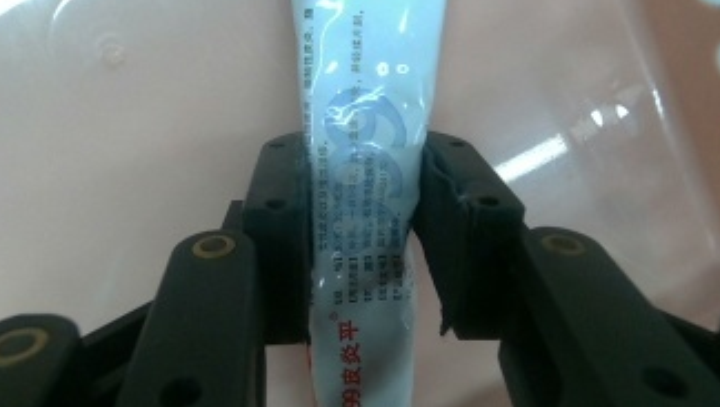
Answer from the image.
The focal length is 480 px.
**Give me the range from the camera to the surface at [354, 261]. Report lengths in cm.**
around 9.3 centimetres

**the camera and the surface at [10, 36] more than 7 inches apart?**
no

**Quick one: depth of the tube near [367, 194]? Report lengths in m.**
around 0.090 metres

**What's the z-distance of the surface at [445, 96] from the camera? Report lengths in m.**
around 0.102 metres

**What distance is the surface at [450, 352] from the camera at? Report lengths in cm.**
around 11.9 centimetres

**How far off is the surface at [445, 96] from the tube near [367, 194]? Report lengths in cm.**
around 2.9 centimetres

